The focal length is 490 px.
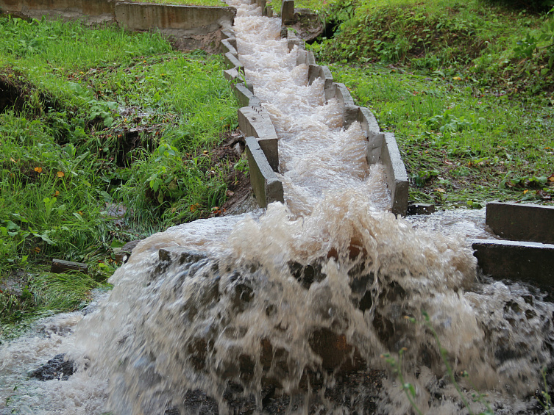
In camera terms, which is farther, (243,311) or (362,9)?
(362,9)

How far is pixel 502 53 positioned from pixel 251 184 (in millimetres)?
5876

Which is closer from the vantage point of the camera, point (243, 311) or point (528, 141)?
point (243, 311)

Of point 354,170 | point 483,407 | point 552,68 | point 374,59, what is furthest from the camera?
point 374,59

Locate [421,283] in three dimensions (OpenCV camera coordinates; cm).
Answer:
(96, 50, 320)

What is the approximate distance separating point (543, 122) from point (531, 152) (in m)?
1.18

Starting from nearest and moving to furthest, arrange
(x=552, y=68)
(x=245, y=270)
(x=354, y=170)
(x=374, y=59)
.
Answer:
(x=245, y=270) < (x=354, y=170) < (x=552, y=68) < (x=374, y=59)

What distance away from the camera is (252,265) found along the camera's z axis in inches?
131

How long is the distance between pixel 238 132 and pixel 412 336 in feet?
12.5

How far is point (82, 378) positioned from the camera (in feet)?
11.4

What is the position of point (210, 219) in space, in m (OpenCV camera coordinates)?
(-0.64, 0.11, 4.62)

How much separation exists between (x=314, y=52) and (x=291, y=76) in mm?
1897

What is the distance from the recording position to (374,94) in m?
7.57

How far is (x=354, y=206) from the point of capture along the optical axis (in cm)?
347

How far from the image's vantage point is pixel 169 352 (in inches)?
129

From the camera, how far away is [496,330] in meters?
3.04

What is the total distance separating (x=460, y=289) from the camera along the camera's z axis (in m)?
3.19

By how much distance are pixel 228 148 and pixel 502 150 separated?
130 inches

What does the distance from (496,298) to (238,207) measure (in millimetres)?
2686

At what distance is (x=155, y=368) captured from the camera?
10.7 ft

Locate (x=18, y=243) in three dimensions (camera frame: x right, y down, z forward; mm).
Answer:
(-2534, 353, 4781)

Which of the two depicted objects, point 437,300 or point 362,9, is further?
point 362,9

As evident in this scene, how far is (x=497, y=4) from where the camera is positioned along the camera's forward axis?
32.9 feet
